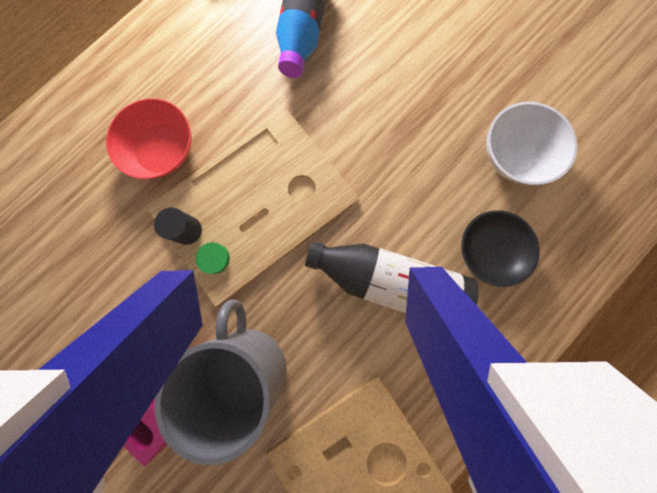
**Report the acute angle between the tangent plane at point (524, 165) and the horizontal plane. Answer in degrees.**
0 deg

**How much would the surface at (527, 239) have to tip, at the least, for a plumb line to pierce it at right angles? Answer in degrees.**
56 deg

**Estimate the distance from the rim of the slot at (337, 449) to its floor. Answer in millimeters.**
9 mm

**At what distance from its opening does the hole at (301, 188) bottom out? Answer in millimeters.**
6 mm

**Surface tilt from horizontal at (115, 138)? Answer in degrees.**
64 deg

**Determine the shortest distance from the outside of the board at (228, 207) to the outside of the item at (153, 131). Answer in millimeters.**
15 mm

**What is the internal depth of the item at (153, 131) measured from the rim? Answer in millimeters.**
26 mm

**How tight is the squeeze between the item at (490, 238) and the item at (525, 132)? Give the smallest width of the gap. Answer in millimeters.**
33 mm

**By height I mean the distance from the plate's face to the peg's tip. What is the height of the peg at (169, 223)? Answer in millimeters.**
40 mm

